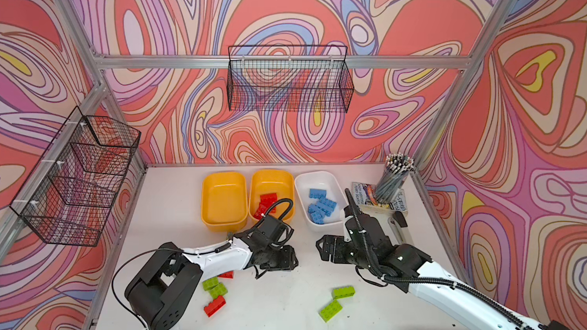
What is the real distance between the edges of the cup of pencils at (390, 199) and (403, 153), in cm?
17.3
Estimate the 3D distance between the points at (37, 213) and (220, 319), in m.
0.541
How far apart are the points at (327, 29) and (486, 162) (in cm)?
63.7
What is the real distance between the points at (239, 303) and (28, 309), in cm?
51.8
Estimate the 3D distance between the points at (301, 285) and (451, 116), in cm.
83.0
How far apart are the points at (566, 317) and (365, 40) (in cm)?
88.7
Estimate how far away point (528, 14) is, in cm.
75.4
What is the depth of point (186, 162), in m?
1.283
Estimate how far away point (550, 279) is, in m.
0.678
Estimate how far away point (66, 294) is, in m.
0.800
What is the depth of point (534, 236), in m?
0.716
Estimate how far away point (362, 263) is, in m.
0.637
